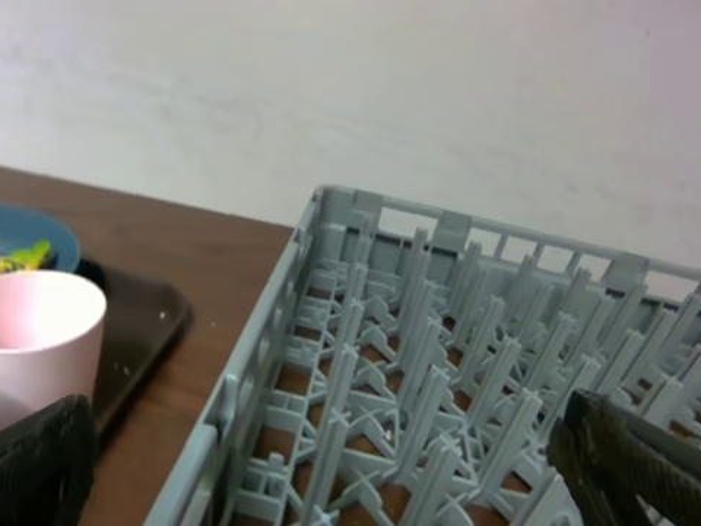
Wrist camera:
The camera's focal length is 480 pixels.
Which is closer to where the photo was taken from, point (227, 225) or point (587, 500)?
point (587, 500)

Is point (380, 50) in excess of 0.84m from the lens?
No

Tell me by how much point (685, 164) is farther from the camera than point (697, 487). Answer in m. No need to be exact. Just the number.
0.52

